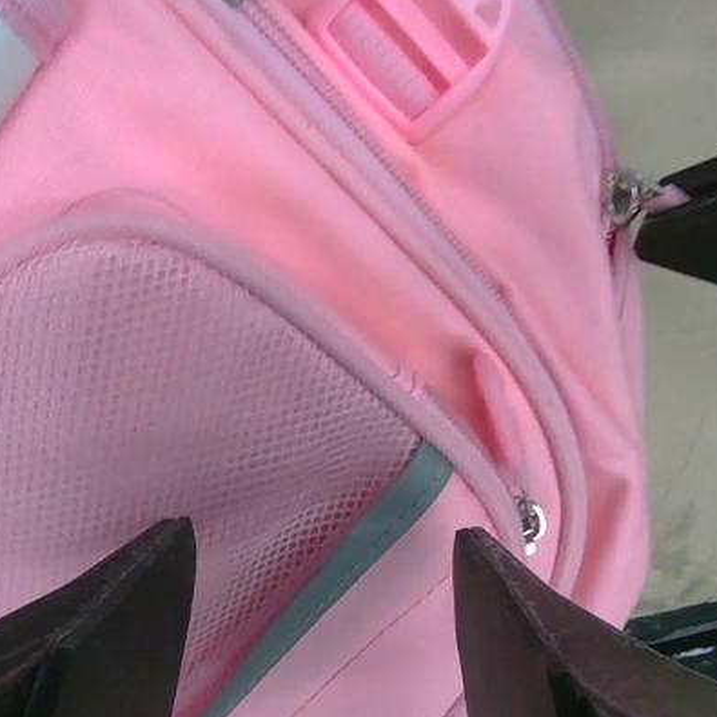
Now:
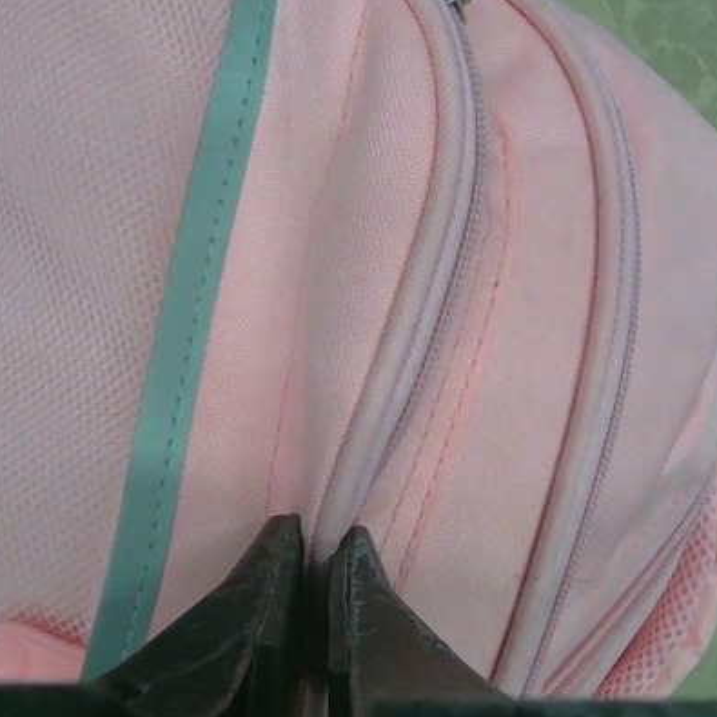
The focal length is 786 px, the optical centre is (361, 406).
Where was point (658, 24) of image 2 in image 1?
out of view
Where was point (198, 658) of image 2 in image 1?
on the gripper
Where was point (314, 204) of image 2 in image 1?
out of view
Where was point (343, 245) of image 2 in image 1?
out of view
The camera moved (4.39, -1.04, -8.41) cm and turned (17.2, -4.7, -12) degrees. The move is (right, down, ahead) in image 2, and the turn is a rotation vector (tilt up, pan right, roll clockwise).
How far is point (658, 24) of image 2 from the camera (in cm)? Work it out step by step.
Match in image 1: out of view, so can't triangulate
Depth by eye ≈ 34.1 cm
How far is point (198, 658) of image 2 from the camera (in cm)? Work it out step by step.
Match in image 1: it moves with the camera, so can't triangulate
Depth by eye ≈ 8.2 cm
